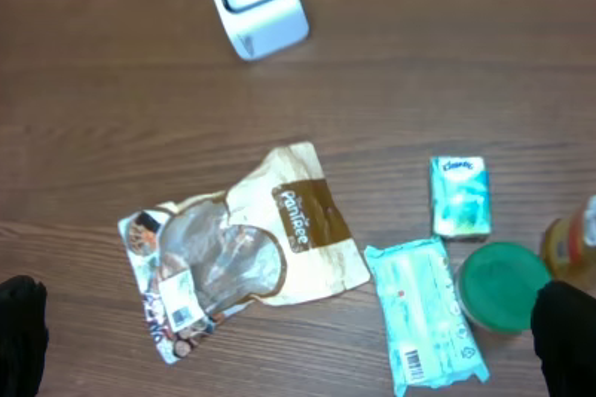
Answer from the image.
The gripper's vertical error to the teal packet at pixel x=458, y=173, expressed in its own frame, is 15.8 cm down.
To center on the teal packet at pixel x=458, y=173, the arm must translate right.
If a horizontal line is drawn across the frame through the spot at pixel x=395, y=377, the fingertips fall above it.
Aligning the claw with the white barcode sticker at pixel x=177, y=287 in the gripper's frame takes 12.5 cm left and 26.6 cm down.
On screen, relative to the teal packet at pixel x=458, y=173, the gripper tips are lower.
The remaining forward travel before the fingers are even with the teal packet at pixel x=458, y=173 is 32.6 cm.
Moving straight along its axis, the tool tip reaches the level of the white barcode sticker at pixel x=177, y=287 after 28.9 cm.
